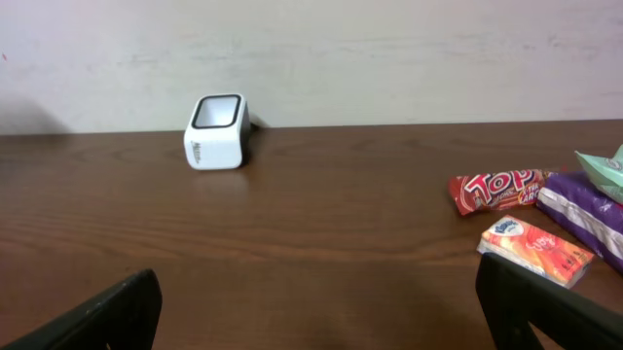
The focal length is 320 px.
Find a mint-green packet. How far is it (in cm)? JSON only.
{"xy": [602, 168], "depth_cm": 27.8}
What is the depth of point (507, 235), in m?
0.290
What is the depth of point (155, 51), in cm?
55.4
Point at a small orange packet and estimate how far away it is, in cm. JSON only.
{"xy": [516, 239], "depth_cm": 28.6}
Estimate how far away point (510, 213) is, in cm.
36.0
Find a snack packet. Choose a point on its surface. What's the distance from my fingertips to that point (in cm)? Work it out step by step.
Where the fingertips would meet: at (307, 289), depth ≈ 9.5 cm
Snack packet: at (498, 191), depth ≈ 34.8 cm
Ahead = object depth - fingertip depth = 34.8 - 9.5 = 25.3 cm
Right of the fingertips ≈ 21.1 cm
Down from the fingertips ≈ -1.6 cm
Straight-line distance = √(ahead² + right² + down²) = √(25.3² + 21.1² + (-1.6)²) = 33.0 cm
